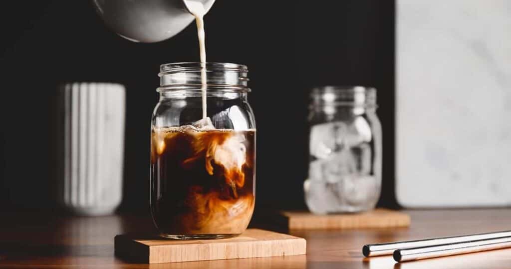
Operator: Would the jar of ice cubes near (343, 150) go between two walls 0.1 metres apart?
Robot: Yes
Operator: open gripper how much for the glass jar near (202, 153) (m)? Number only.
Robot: 0.079
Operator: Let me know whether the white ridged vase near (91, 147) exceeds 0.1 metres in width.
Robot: No
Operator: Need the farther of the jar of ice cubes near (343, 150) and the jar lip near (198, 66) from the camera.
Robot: jar of ice cubes
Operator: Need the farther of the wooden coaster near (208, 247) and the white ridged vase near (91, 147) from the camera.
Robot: white ridged vase
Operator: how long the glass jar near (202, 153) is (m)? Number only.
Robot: 0.135
